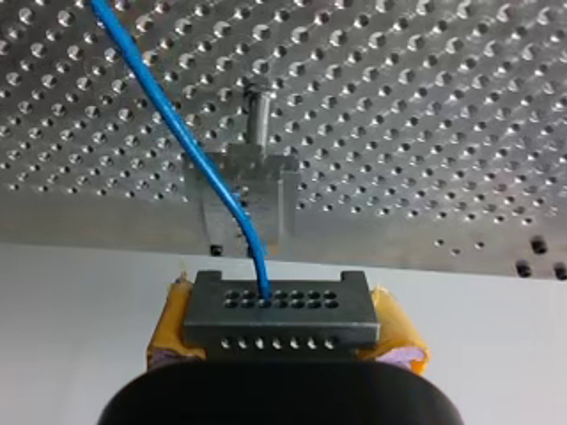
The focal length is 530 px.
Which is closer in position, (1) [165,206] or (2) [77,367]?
(1) [165,206]

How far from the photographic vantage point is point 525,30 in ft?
0.90

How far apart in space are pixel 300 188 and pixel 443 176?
95mm

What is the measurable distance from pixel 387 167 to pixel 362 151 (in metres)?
0.02

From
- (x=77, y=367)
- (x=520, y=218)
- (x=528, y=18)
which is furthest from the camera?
(x=77, y=367)

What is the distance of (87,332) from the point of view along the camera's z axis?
0.54m

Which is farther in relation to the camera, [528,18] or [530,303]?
[530,303]

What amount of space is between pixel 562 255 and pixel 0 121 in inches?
15.96

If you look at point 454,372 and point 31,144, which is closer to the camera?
point 31,144

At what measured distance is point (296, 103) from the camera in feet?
1.03

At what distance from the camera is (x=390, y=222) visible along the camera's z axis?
1.277 feet

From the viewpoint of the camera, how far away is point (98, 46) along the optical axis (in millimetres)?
290

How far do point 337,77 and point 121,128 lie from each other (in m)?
0.14

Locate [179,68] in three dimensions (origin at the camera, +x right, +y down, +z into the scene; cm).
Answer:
(-5.7, -8.0, 29.7)

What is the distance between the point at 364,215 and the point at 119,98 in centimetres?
18.3

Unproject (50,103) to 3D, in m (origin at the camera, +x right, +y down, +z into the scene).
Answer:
(-0.139, -0.065, 0.319)

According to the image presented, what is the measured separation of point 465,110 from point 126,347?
1.394ft

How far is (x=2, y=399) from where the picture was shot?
67.9 cm

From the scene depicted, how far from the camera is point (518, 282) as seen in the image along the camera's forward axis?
522 millimetres

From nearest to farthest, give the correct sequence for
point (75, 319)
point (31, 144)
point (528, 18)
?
point (528, 18), point (31, 144), point (75, 319)

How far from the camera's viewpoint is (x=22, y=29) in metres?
0.28

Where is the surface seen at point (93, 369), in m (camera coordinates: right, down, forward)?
(-0.220, 0.181, 0.609)

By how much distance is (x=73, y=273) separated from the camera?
462 millimetres
